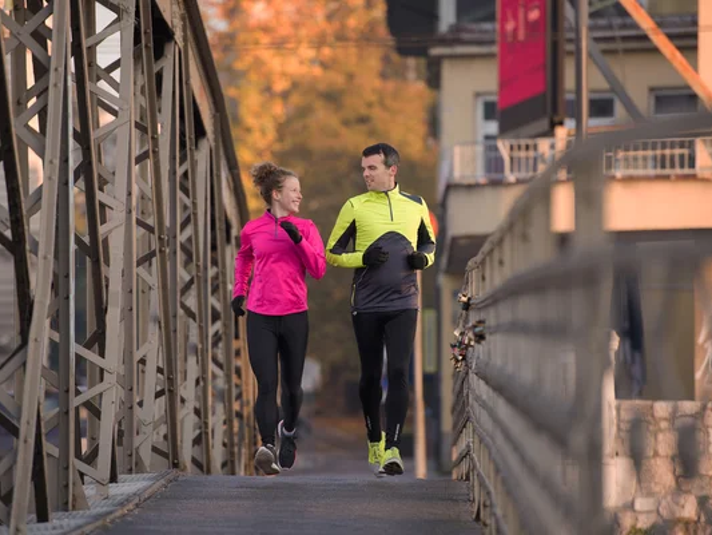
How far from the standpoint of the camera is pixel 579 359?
574 centimetres

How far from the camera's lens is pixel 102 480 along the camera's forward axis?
12544mm

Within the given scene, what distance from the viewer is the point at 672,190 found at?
4302cm

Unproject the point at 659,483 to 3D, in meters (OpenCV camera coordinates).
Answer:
(0.63, 0.45, 5.94)

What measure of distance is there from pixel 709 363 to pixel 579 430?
0.52 m

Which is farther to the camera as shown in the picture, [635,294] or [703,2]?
[703,2]

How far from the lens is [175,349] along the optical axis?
16.8 metres

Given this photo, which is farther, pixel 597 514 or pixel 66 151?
pixel 66 151

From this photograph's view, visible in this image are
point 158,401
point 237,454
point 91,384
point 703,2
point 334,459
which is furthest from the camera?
point 334,459

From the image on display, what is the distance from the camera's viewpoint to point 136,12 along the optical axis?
1612cm

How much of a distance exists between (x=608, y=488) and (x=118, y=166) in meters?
8.25

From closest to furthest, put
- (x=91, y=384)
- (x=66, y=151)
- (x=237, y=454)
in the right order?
(x=66, y=151), (x=91, y=384), (x=237, y=454)

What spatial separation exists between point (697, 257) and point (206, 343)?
49.6 ft

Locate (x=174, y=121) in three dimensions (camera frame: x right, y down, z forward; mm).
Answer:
(-1080, -870, 17002)

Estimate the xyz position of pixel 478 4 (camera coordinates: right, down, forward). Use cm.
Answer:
(259, -553, 6025)

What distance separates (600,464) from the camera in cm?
562

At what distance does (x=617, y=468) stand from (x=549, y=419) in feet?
1.27

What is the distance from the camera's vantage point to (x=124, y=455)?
1476 centimetres

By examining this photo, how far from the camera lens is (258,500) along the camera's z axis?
13.4m

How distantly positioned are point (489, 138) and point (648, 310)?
5203 cm

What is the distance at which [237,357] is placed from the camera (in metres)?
30.8

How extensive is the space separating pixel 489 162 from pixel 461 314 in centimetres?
3845

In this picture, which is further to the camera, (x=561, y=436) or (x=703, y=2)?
(x=703, y=2)
